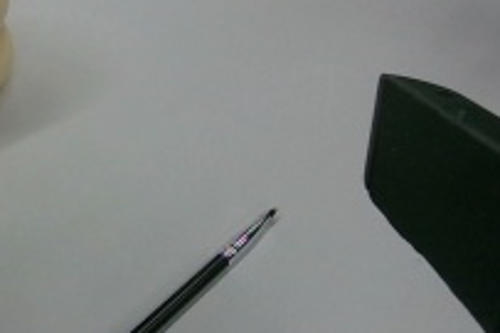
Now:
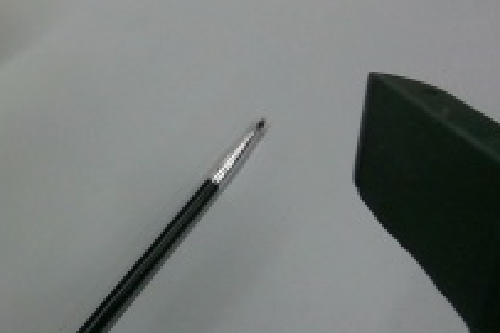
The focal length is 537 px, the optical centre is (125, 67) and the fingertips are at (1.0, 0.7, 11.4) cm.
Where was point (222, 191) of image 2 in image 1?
[233, 266]
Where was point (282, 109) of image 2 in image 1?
[294, 201]
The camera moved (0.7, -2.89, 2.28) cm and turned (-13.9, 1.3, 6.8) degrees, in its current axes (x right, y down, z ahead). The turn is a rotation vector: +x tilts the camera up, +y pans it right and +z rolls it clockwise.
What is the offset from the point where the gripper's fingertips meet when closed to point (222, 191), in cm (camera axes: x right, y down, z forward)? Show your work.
Match in image 1: (233, 266)
Lens distortion: small
Without the rotation = (233, 266) rotated by (13.9, -1.3, -6.8) degrees = (229, 115)
Shift in y = 115 − 191 = -76 px
Pixels from centre = 115 − 67 = 48 px
Depth = (focal length × move down − pixels from centre × move ahead) ÷ shift = (537 × (-2.89) − 48 × 2.28) ÷ (-76) = (-1551.93 − 109.44) ÷ (-76) = -1661.37 ÷ (-76) = 21.9 cm
Right of the camera = (x − centre x) × depth ÷ focal length = (222 − 125) × 21.9 ÷ 537 = 4.0 cm
Down from the camera = (y − centre y) × depth ÷ focal length = (191 − 67) × 21.9 ÷ 537 = 5.1 cm
From the fingertips = (right, down, depth) − fingertips = (4.0, 5.1, 21.9) − (1.0, 0.7, 11.4) = (3.0, 4.4, 10.5) cm
Between the fingers? no
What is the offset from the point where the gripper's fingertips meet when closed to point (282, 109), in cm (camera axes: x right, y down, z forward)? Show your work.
Match in image 1: (294, 201)
Lens distortion: small
Without the rotation = (294, 201) rotated by (13.9, -1.3, -6.8) degrees = (283, 49)
Shift in y = 49 − 109 = -60 px
Pixels from centre = 49 − 67 = -18 px
Depth = (focal length × move down − pixels from centre × move ahead) ÷ shift = (537 × (-2.89) − (-18) × 2.28) ÷ (-60) = (-1551.93 − (-41.04)) ÷ (-60) = -1510.89 ÷ (-60) = 25.2 cm
Right of the camera = (x − centre x) × depth ÷ focal length = (282 − 125) × 25.2 ÷ 537 = 7.4 cm
Down from the camera = (y − centre y) × depth ÷ focal length = (109 − 67) × 25.2 ÷ 537 = 2.0 cm
From the fingertips = (right, down, depth) − fingertips = (7.4, 2.0, 25.2) − (1.0, 0.7, 11.4) = (6.4, 1.3, 13.8) cm
Between the fingers? no
